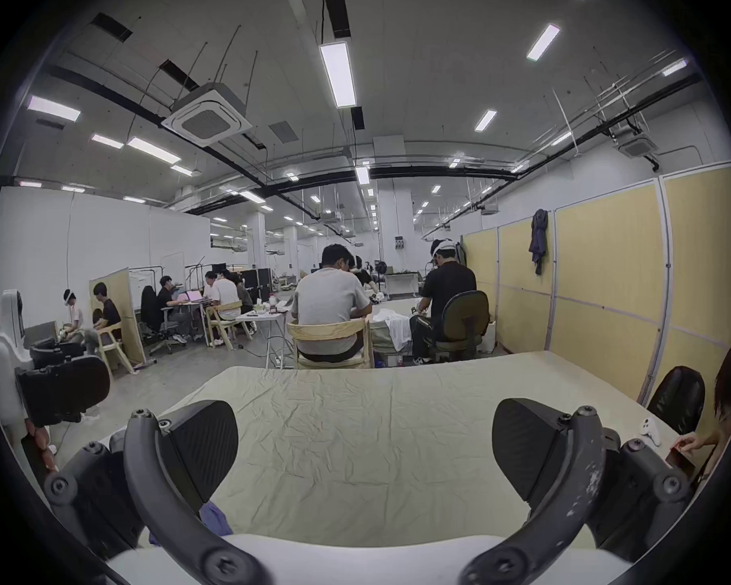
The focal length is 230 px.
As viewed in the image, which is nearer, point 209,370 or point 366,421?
point 366,421

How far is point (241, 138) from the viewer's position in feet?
16.510

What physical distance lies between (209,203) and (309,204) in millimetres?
3748

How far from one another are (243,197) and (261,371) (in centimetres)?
696.8

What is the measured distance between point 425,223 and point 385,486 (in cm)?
776.9

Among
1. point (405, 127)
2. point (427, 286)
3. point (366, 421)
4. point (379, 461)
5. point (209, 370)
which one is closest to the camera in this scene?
point (379, 461)

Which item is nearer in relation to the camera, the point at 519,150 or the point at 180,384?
the point at 180,384

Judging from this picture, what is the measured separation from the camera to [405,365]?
2.216 m

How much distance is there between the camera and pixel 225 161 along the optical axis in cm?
376.9

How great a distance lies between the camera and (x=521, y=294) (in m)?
1.835

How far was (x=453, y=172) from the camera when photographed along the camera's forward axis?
5.713 m

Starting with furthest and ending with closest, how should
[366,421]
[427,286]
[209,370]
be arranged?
[209,370] > [427,286] > [366,421]

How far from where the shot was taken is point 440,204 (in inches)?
289.07

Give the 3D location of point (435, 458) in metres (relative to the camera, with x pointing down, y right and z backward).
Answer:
(0.484, 0.201, -0.523)

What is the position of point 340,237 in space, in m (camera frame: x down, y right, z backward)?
(-1.991, -0.915, -7.960)

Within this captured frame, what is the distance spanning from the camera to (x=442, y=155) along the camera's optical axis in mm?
5864

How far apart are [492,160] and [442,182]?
1.892 m

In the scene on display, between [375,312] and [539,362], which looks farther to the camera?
[375,312]

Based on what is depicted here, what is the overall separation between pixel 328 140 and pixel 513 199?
6.913 metres

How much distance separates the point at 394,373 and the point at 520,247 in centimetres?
173.7

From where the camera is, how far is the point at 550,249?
1.373 meters

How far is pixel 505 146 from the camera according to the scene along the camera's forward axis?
19.541ft

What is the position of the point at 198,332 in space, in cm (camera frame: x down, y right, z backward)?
(75.8, -313.2, -346.9)
